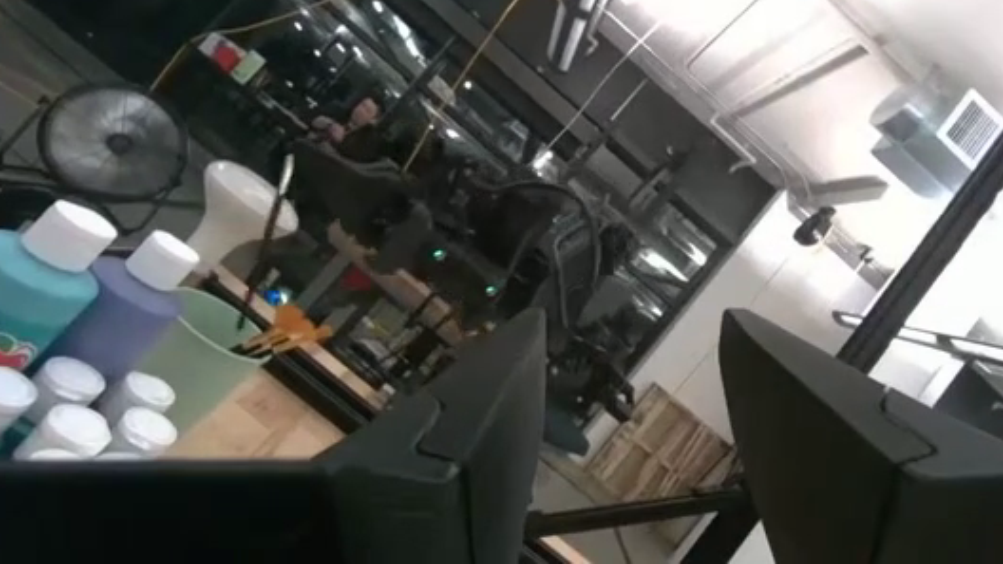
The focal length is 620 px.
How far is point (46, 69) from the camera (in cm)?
374.0
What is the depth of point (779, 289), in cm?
459.2
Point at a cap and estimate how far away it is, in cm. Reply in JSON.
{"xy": [71, 234], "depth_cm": 27.4}
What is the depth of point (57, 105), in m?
2.64
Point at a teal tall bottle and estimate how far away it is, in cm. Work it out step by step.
Pixel: (37, 285)
Opposite edges: (45, 213), (45, 350)
Size in the image = 350 − 213 = 137 px
True size ≈ 6.3 cm
Depth = focal length × true size ÷ size in the image = 620 × 6.3 ÷ 137 = 28.5 cm
